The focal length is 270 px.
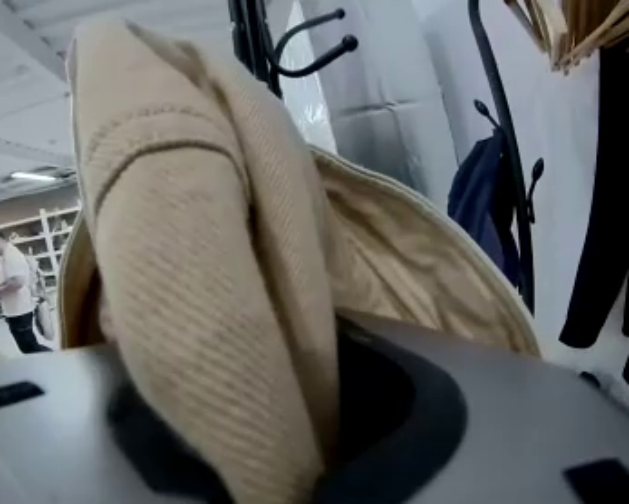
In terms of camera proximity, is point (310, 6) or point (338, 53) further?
point (310, 6)

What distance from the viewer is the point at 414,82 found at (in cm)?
60.9

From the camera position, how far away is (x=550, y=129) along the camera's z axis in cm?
48.3

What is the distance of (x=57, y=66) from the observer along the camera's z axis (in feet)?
4.088

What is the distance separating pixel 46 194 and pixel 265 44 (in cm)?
642.6

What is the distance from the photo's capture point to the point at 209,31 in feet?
5.571

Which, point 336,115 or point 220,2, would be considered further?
point 220,2

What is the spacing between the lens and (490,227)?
1.362 feet

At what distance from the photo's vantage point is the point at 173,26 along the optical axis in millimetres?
1472

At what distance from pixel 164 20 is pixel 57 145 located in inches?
132.54

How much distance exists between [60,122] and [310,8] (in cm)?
383.4

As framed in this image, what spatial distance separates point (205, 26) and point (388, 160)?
7.009ft

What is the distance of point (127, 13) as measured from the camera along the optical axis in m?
1.151

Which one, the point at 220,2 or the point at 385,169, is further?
the point at 220,2

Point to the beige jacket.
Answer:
(200, 285)

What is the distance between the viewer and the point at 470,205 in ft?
1.456

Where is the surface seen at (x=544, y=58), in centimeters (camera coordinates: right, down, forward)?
(53.5, -38.6, 40.9)

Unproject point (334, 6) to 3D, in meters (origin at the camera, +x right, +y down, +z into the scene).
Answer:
(0.061, -0.612, 0.509)
